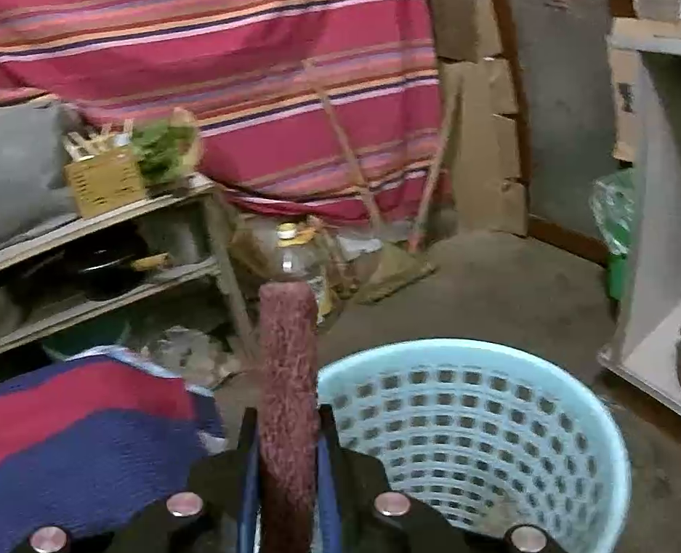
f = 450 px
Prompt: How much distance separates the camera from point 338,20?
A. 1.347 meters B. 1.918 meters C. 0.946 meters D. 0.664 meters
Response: A.

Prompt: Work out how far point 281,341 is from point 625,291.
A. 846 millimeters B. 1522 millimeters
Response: A.

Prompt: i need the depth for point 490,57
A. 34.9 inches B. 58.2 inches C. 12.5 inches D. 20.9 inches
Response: B.

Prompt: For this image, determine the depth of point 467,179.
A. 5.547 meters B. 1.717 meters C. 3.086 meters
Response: B.

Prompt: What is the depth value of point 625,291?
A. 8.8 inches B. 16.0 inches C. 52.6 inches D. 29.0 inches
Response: D.

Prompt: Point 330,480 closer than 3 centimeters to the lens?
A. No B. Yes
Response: A.

